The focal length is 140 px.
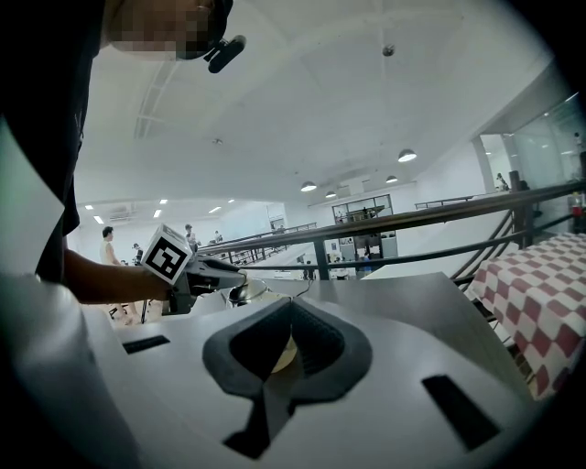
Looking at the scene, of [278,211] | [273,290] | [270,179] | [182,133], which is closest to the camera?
[273,290]

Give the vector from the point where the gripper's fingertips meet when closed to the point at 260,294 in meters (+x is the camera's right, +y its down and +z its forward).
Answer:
(-0.065, 0.082, 0.168)

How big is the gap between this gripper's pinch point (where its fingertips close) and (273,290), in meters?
0.673

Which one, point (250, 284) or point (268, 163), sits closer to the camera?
point (250, 284)

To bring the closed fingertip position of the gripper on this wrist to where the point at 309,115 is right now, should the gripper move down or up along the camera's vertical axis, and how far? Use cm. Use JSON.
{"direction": "up", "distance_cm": 278.4}

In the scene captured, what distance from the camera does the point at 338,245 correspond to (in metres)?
7.910

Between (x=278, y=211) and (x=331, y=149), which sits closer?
(x=331, y=149)

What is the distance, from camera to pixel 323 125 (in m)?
3.085

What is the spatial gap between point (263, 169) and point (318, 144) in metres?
1.931

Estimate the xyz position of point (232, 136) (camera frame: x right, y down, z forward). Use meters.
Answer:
(-1.480, -2.261, 2.736)

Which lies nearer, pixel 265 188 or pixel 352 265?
pixel 352 265

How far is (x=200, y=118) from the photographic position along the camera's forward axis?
1.967 metres

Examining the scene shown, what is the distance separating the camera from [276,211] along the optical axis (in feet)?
18.675

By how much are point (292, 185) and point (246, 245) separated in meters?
4.999

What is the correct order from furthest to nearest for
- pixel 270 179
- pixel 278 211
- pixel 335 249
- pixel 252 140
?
pixel 335 249 → pixel 278 211 → pixel 270 179 → pixel 252 140

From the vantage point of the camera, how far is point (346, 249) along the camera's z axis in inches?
301.00

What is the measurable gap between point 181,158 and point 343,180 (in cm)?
611.9

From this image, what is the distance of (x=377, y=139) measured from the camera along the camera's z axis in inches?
141.86

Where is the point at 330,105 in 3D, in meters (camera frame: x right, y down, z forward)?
(0.804, -2.831, 2.427)

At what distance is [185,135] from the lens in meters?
2.163

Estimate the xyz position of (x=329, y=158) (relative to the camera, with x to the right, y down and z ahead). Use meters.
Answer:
(1.304, -2.717, 4.765)

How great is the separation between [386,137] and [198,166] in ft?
18.159

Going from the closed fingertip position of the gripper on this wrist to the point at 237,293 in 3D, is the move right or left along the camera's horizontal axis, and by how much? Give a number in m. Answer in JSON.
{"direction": "left", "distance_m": 0.121}

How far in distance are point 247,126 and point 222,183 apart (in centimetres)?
161.1

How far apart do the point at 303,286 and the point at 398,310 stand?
1.517ft

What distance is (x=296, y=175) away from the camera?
554.0cm

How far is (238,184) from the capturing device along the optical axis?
381.5cm
